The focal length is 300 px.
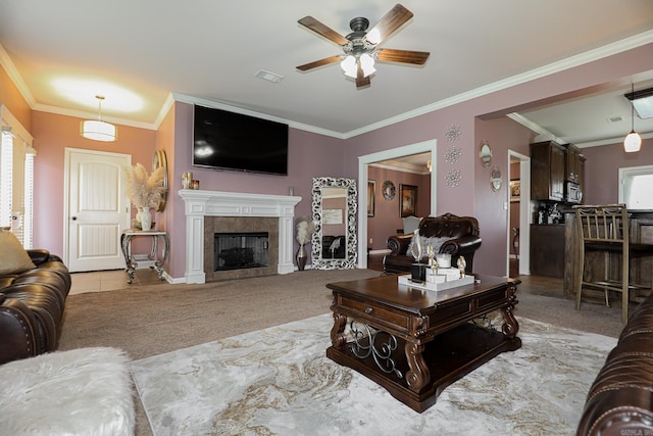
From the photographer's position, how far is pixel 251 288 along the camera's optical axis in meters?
3.92

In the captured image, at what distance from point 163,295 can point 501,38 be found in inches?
175

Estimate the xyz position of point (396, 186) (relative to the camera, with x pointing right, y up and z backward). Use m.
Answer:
(2.02, 0.92, -8.73)

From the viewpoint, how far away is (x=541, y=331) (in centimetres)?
245

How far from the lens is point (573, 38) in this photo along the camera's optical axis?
282cm

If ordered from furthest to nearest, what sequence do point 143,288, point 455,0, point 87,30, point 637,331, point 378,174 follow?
point 378,174 → point 143,288 → point 87,30 → point 455,0 → point 637,331

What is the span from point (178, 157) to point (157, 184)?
0.52 meters

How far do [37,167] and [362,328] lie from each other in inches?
217

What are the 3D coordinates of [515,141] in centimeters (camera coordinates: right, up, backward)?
(309, 125, -493)

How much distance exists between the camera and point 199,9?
2.51 meters

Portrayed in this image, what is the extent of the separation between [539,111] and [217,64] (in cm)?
478

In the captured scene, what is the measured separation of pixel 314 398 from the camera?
151cm

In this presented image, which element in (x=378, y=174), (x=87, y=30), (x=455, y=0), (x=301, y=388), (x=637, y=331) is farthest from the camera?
(x=378, y=174)

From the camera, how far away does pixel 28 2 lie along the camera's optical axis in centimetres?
242

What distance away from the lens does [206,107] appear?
4383 millimetres

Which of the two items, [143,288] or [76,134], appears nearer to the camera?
[143,288]

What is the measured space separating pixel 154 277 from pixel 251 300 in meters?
2.21

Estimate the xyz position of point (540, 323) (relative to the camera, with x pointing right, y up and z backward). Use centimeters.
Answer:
(188, -92, -265)

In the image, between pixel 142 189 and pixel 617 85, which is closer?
pixel 617 85

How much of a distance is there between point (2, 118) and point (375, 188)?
6.96m

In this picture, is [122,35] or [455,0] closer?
[455,0]

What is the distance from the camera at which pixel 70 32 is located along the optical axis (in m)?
2.82

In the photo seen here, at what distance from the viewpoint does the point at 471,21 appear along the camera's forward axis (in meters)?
2.62
